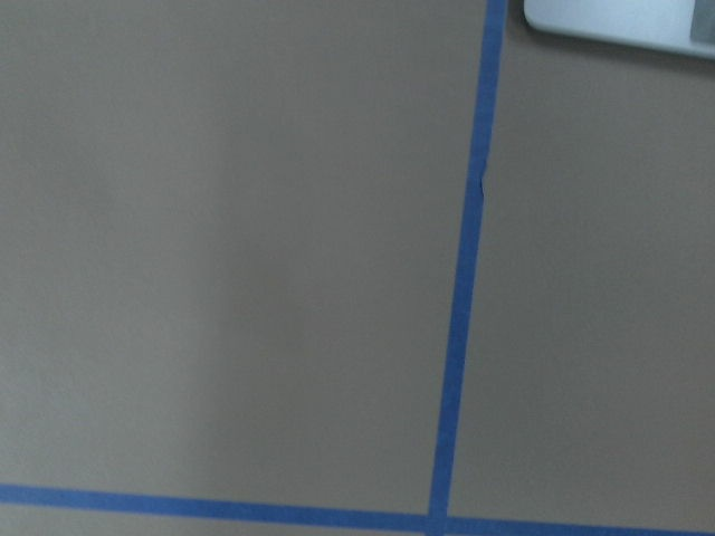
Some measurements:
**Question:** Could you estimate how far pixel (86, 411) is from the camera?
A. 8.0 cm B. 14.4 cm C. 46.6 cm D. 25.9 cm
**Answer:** D

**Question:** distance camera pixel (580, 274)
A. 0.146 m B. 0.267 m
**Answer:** B

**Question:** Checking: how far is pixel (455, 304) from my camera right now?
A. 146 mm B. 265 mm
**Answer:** B

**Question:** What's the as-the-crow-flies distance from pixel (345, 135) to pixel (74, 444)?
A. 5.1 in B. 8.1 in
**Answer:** B

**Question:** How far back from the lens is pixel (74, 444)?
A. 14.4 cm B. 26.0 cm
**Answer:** B

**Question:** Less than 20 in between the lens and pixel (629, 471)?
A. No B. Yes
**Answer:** B

